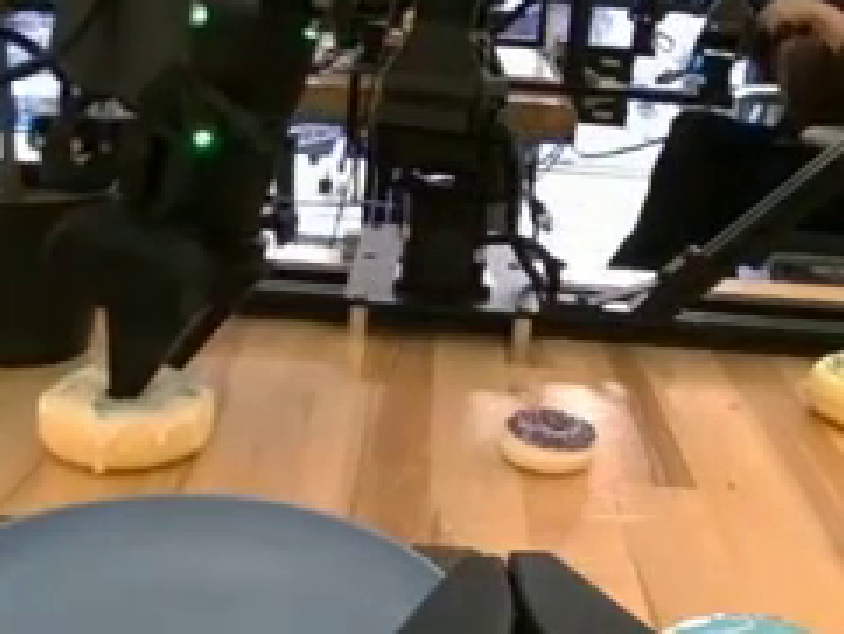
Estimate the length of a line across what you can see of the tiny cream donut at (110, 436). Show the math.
Real size ≈ 8.0 cm
Edges: (40, 418), (211, 418)
Apparent size = 211 − 40 = 171 px
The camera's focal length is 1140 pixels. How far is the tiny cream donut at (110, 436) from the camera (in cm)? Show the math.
Distance from the camera = focal length × real size ÷ apparent size = 1140 × 8.0 ÷ 171 = 53.3 cm
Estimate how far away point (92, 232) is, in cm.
46.2
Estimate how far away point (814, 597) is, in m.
0.468
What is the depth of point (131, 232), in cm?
46.5
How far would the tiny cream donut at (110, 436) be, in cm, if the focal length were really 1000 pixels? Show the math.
Distance from the camera = focal length × real size ÷ apparent size = 1000 × 8.0 ÷ 171 = 46.8 cm
